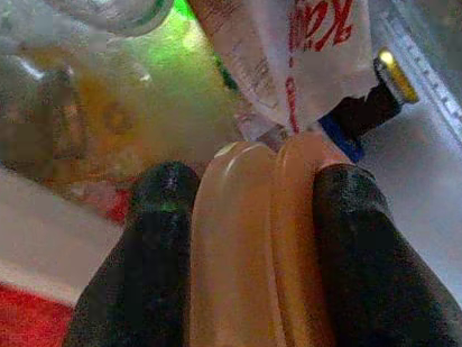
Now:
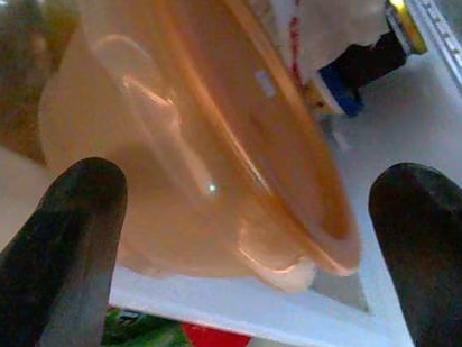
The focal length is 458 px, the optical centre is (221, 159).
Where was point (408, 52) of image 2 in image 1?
[401, 101]
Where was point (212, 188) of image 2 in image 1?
moved
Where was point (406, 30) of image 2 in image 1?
[397, 83]
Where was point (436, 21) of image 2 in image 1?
[426, 73]
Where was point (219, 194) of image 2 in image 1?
moved
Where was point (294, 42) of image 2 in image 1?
[290, 98]
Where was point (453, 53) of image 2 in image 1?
[444, 101]
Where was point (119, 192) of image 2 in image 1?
on the gripper
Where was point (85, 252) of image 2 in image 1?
on the gripper
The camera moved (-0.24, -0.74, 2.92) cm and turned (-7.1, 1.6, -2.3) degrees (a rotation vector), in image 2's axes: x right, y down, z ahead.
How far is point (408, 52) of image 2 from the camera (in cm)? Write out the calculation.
In image 1: (401, 101)
Lens distortion: small
Corrected for the turn = (401, 101) rotated by (7.1, -1.6, 2.3) degrees = (394, 50)
Shift in x = 394 - 408 = -14 px
Pixels from centre = 394 - 221 = 173 px
Depth = (focal length × move right - pixels from centre × move ahead) / shift = (458 × (-0.24) - 173 × 2.92) / (-14) = (-109.92 - 505.16) / (-14) = -615.08 / (-14) = 43.9 cm
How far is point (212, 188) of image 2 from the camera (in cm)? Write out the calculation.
In image 1: it moved, so can't triangulate
Depth by eye ≈ 10.6 cm
